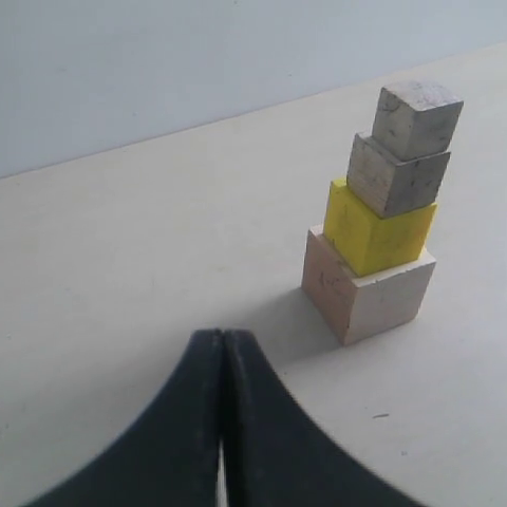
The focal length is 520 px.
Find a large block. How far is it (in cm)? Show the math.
Location: (358, 306)
Edges: (302, 278), (419, 304)
Size in pixels = √((419 − 302)² + (304 − 278)²) = 120 px
Physical size ≈ 10.9 cm
Distance from the camera = focal length × physical size ÷ size in pixels = 520 × 10.9 ÷ 120 = 47.2 cm
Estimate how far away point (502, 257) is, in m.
0.56
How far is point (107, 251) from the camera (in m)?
0.57
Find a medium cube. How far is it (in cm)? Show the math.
Location: (396, 187)
Edges: (348, 170), (438, 189)
Size in pixels = √((438 − 348)² + (189 − 170)²) = 92 px
Physical size ≈ 6.7 cm
Distance from the camera = focal length × physical size ÷ size in pixels = 520 × 6.7 ÷ 92 = 37.9 cm
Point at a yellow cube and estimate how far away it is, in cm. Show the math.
Location: (375, 243)
Edges: (324, 220), (422, 246)
Size in pixels = √((422 − 324)² + (246 − 220)²) = 101 px
Physical size ≈ 8.2 cm
Distance from the camera = focal length × physical size ÷ size in pixels = 520 × 8.2 ÷ 101 = 42.2 cm
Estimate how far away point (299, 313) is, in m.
0.50
